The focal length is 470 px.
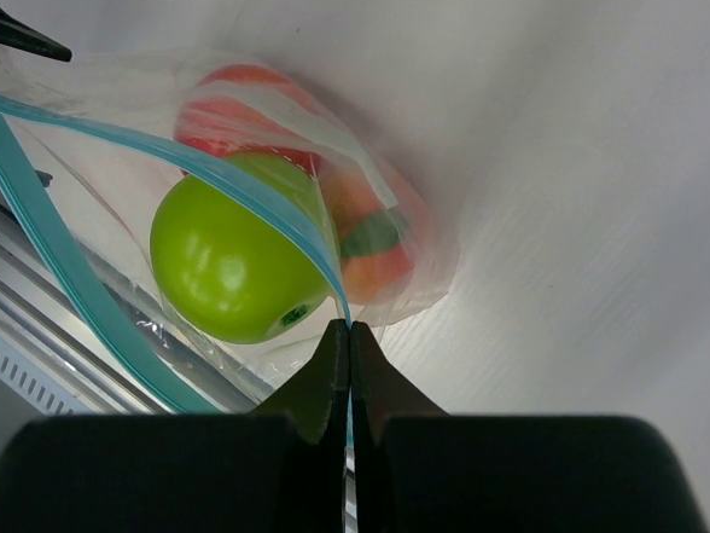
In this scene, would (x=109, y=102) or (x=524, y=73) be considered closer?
(x=524, y=73)

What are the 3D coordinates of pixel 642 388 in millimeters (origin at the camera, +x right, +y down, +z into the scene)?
(171, 72, 278)

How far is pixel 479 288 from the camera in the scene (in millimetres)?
291

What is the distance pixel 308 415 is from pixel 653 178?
10.04 inches

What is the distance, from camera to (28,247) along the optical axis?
38.7 centimetres

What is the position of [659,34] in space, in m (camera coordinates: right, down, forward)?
(0.155, -0.118, 0.238)

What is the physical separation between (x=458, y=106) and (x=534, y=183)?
6.2cm

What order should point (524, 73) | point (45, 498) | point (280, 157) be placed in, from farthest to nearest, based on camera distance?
point (524, 73), point (280, 157), point (45, 498)

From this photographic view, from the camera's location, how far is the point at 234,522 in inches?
1.17

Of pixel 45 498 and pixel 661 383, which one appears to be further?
pixel 661 383

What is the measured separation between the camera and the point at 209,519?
30mm

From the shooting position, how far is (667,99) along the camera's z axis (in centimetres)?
24.4

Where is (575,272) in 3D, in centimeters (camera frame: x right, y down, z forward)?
(12.8, 0.4, 27.4)

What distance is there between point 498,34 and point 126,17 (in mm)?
242

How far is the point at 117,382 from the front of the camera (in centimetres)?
38.7

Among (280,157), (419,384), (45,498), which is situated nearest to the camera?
(45,498)

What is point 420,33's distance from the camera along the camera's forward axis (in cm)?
26.8

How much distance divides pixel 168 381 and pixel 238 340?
3.1 cm

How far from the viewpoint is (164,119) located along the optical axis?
318 millimetres

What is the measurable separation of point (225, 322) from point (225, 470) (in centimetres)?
15.9

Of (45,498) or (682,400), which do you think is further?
(682,400)

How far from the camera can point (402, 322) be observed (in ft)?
1.01

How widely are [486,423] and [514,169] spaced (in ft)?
0.85
